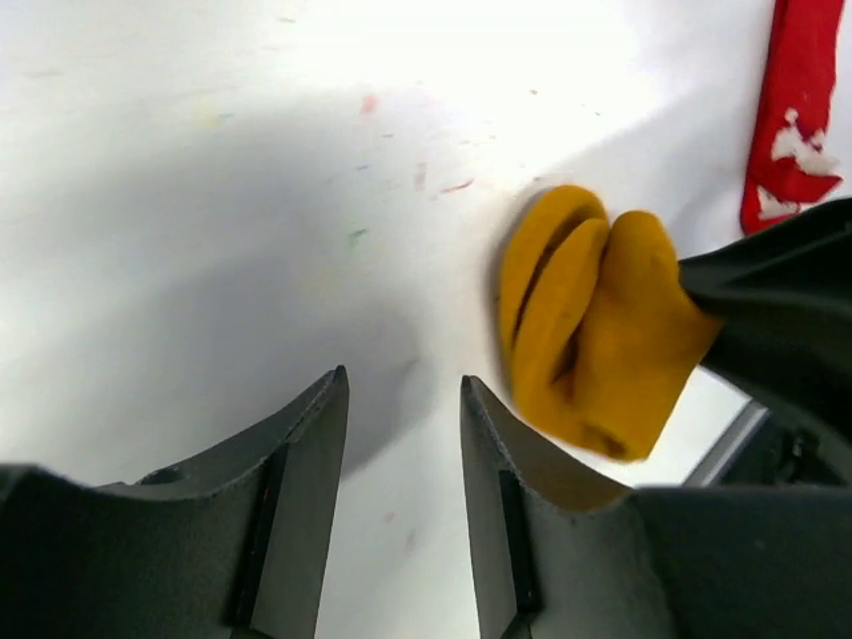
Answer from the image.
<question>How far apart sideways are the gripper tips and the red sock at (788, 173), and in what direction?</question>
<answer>Best guess: 8.6in to the right.</answer>
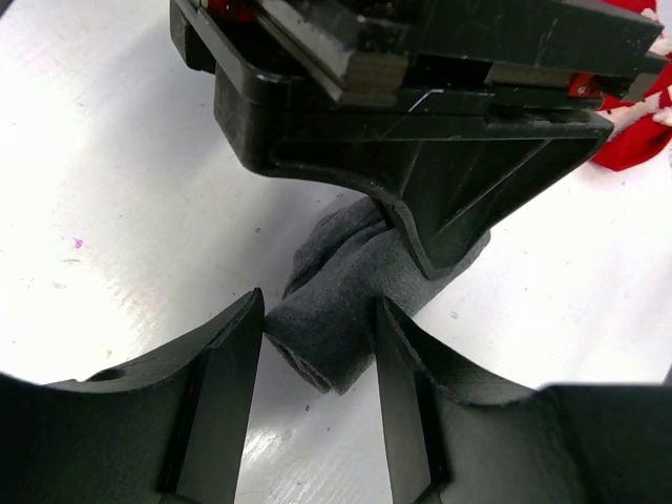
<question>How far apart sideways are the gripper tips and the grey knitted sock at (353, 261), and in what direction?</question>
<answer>Best guess: 0.5in to the right.</answer>
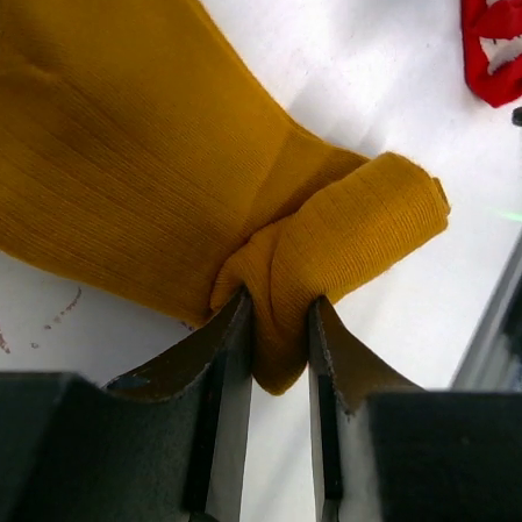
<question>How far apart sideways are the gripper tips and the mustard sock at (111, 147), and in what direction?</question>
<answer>Best guess: 1.8in to the left.</answer>
